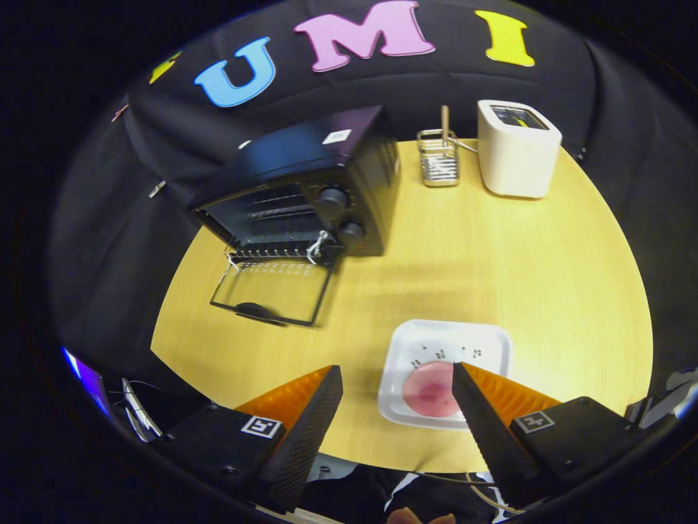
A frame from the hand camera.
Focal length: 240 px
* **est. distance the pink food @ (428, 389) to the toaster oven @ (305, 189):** 31.3 cm
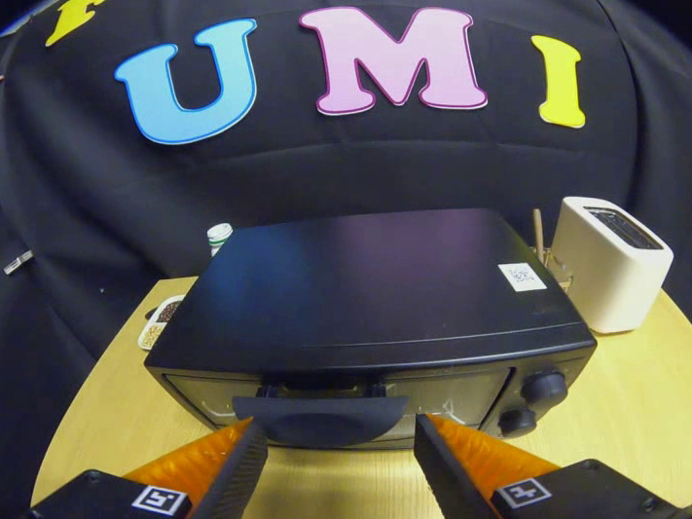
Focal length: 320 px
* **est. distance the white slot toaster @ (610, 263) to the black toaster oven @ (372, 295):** 37.0 cm
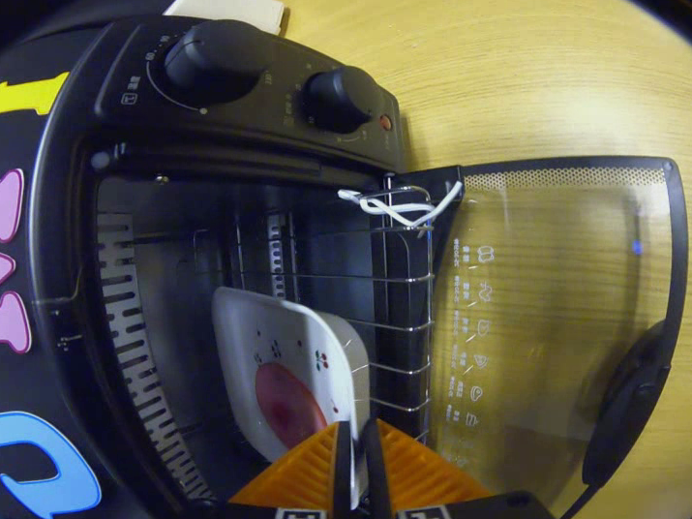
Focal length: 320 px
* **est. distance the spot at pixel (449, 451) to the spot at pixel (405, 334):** 13.7 cm
